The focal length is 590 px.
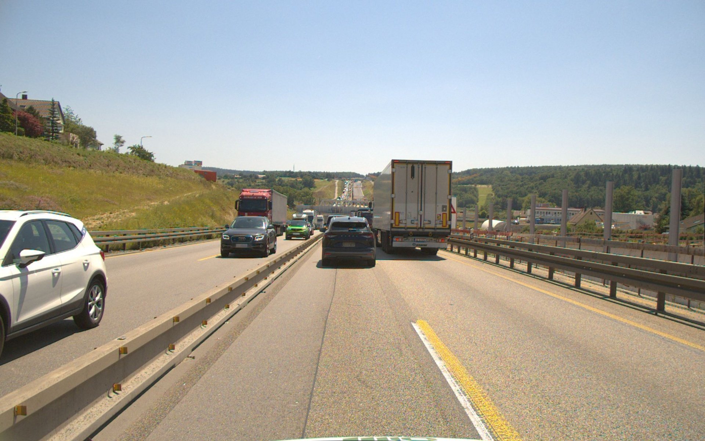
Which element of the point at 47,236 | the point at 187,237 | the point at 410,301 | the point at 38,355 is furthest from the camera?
the point at 187,237

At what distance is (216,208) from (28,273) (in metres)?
73.5

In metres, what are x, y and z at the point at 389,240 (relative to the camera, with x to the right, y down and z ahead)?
(1.46, 1.04, 27.39)

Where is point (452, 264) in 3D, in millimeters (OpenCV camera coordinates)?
(3395, 1606, 21241)

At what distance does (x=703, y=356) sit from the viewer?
23.0 ft

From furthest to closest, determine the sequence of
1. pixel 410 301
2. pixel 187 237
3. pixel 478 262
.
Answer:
pixel 187 237 > pixel 478 262 > pixel 410 301

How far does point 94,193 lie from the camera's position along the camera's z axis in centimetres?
6006

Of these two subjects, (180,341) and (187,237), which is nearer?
(180,341)

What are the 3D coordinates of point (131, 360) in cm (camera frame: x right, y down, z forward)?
(-182, 109, 474)

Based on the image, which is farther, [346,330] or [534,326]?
[534,326]

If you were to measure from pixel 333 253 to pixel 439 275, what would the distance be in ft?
12.3

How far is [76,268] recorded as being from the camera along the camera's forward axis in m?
7.49

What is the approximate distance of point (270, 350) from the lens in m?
6.99

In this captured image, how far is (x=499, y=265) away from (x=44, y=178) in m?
52.8

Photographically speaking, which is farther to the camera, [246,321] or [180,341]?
[246,321]

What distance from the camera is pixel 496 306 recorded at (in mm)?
10866

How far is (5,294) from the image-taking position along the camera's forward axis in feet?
19.6

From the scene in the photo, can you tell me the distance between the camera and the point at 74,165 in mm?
75184

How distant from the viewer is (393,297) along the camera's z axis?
12.0m

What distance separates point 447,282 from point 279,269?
460 cm

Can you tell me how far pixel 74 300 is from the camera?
24.4 ft

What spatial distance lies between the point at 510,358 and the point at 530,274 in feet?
38.6

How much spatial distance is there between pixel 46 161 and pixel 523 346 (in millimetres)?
73283
